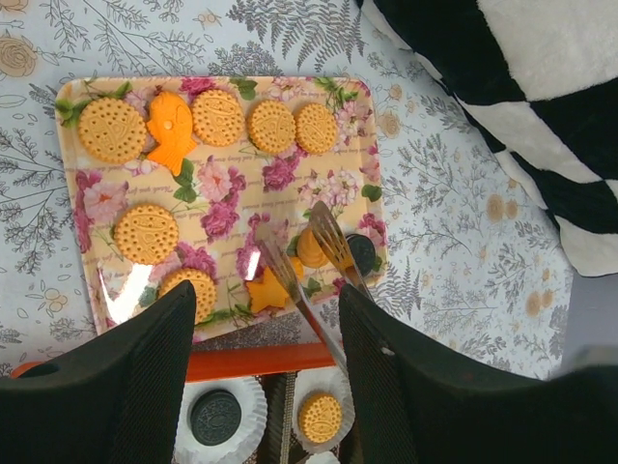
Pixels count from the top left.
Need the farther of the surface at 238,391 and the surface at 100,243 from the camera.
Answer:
The surface at 238,391
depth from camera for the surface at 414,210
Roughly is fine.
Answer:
Roughly 50cm
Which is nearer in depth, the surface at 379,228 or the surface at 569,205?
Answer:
The surface at 379,228
